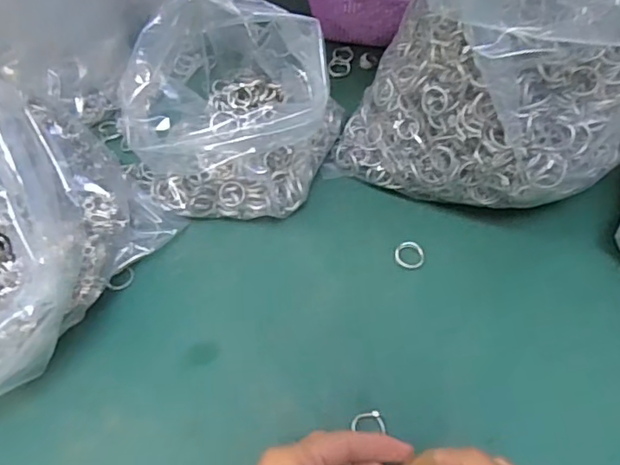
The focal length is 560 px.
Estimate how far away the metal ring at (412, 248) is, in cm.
42.4
